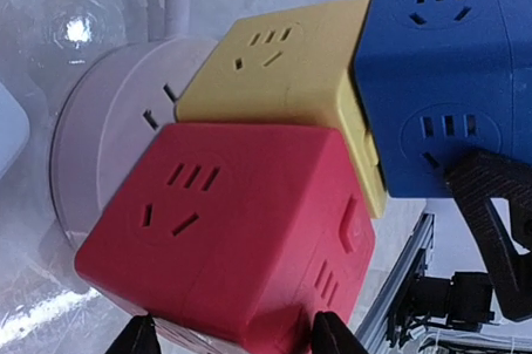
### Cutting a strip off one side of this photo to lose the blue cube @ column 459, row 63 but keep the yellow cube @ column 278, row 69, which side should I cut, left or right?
Right

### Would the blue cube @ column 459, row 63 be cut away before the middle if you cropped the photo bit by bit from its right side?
Yes

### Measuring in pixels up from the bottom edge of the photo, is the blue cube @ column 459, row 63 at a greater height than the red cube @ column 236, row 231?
Yes

